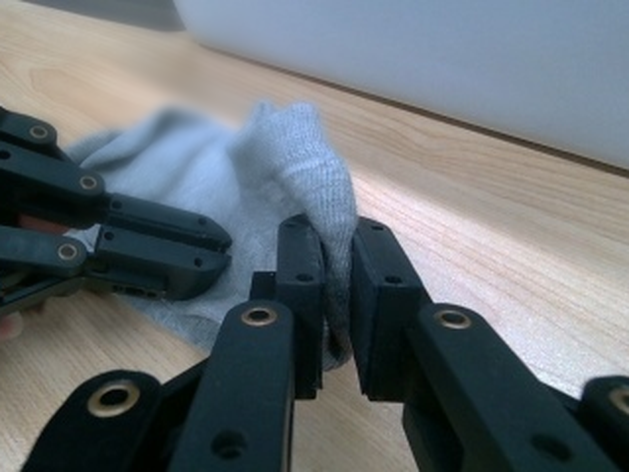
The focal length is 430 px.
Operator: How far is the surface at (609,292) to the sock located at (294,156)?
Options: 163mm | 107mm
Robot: 107mm
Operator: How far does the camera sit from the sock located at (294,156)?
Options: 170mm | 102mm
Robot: 102mm
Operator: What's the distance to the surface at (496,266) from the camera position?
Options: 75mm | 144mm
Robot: 144mm
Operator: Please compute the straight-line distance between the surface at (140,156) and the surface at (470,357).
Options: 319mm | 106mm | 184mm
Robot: 184mm
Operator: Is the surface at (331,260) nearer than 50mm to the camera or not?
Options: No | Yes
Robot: No
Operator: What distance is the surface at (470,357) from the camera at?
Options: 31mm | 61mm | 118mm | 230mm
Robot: 61mm
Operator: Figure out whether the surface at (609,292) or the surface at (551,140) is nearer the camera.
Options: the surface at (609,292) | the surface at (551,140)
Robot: the surface at (609,292)
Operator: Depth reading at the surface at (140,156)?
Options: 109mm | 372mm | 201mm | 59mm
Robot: 201mm
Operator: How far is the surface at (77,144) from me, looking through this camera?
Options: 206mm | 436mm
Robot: 206mm
